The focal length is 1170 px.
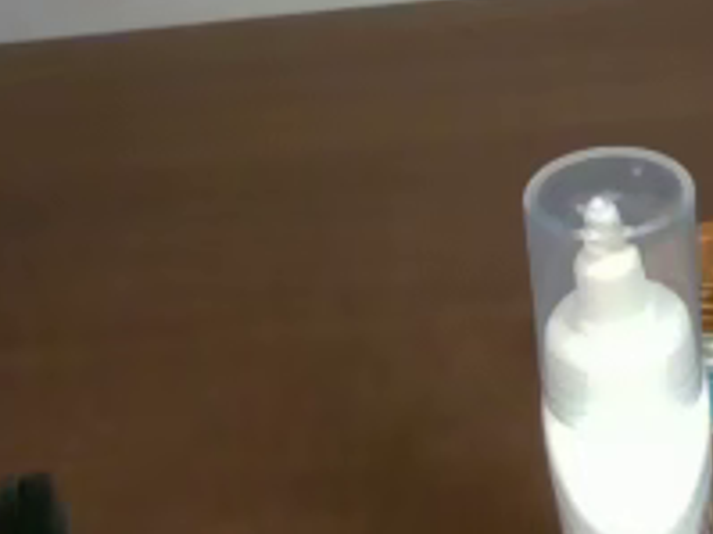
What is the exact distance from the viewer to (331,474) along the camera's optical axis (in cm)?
35.9

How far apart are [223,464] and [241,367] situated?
1.70 inches

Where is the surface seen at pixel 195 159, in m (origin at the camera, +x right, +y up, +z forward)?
(-0.067, 0.048, 0.535)

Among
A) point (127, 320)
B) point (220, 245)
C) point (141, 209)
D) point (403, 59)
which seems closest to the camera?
point (127, 320)

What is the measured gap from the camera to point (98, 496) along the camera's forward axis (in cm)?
37.8

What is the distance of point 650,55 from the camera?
526mm

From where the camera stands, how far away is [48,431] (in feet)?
1.336

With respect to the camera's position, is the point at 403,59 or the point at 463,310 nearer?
the point at 463,310

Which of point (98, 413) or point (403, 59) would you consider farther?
point (403, 59)

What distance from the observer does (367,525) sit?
340 mm

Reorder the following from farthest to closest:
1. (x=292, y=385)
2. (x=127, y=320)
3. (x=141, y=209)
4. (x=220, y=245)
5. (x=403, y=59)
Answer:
(x=403, y=59), (x=141, y=209), (x=220, y=245), (x=127, y=320), (x=292, y=385)

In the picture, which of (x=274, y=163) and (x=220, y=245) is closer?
(x=220, y=245)

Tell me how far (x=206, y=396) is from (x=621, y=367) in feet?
0.763

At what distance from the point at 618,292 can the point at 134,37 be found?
0.522 meters

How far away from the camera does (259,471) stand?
0.368 metres

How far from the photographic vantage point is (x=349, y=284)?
17.08 inches

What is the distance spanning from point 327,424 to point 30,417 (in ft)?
0.330

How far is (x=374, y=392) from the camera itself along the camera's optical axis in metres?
0.384

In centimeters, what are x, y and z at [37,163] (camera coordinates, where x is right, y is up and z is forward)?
(-13.7, 4.8, 56.6)

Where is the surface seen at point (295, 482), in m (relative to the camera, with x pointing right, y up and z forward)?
(-0.015, -0.061, 0.362)

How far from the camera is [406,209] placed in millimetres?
465

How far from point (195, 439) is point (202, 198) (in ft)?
0.475

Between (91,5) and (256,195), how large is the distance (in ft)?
0.747
